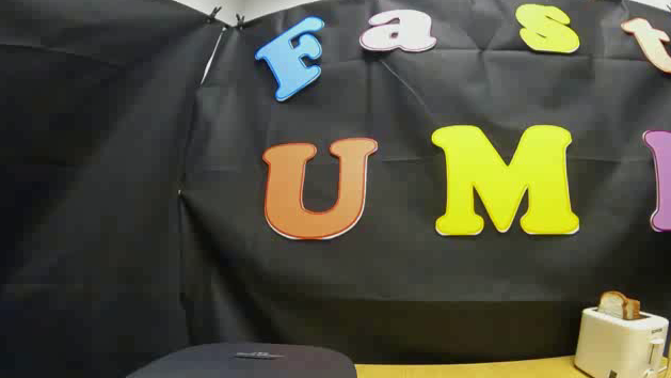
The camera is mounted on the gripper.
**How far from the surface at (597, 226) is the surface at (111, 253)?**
46.6 inches

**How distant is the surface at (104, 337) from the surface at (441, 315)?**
33.7 inches

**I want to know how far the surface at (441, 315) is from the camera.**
26.2 inches

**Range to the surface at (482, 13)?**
32.2 inches

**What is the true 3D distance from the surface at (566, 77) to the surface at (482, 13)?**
13.2 inches

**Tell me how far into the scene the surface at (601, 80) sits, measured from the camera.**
25.2 inches

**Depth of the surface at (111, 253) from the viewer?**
29.1 inches

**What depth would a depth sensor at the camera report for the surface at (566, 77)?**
26.7 inches

